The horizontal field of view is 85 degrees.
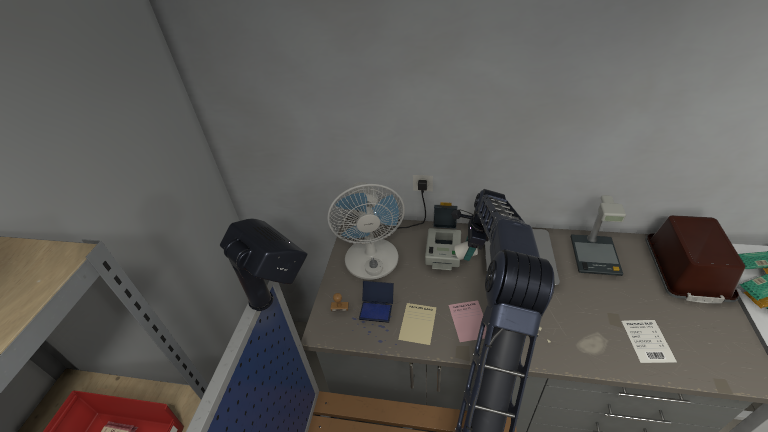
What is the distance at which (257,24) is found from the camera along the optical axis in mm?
1342

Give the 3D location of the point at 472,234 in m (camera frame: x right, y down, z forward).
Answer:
(0.283, 0.059, 1.346)

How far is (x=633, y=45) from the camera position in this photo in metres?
1.21

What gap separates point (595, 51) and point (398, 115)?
0.63m

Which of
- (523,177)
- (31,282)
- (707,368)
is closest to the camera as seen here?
(31,282)

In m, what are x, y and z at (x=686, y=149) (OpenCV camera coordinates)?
(0.999, -0.220, 1.391)

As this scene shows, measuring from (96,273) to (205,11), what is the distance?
0.99 meters

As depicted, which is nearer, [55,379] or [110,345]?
[55,379]

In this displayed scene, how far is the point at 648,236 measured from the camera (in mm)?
1617

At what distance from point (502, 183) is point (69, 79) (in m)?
1.39

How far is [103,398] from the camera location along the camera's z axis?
0.95 m

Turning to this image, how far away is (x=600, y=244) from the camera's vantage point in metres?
1.60

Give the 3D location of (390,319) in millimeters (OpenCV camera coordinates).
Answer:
(22, 355, 1443)

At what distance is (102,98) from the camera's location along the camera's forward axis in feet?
3.92

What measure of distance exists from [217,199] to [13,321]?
123.6 cm

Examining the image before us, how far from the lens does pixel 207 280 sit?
1.76 m

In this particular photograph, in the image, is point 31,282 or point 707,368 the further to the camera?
point 707,368

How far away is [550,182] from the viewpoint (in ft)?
5.13

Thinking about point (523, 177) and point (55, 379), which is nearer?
point (55, 379)

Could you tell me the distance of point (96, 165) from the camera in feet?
3.89

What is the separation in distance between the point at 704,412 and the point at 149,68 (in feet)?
6.97

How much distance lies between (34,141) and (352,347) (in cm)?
102.1

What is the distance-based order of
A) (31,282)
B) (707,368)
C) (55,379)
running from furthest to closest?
(707,368) > (55,379) > (31,282)
